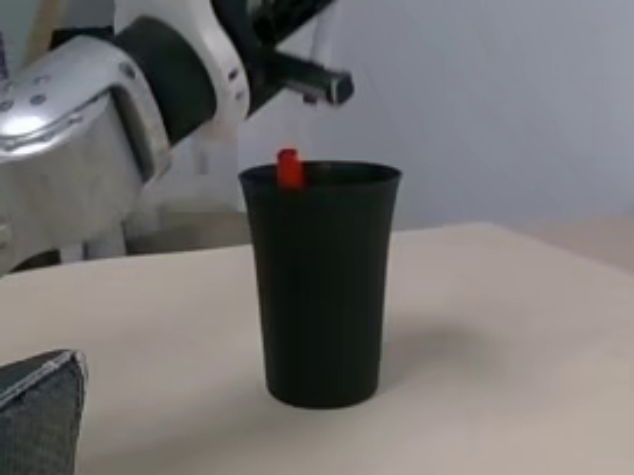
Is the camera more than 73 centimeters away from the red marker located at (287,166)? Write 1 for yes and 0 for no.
0
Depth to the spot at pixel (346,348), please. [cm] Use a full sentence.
The spot at pixel (346,348) has a depth from the camera of 46.5 centimeters.
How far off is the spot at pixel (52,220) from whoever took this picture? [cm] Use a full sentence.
From the lens, the spot at pixel (52,220) is about 32.1 centimeters away.
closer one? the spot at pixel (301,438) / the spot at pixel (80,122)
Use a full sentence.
The spot at pixel (301,438) and the spot at pixel (80,122) differ in depth, and the closer of them is the spot at pixel (80,122).
